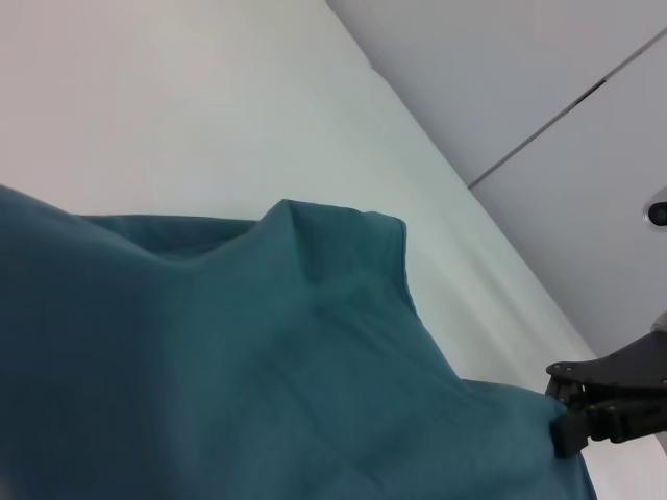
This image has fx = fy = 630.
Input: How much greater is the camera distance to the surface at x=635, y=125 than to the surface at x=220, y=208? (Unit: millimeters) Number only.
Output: 413
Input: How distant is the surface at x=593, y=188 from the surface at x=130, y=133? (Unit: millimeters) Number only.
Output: 624
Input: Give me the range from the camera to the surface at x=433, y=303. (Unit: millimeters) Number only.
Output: 482
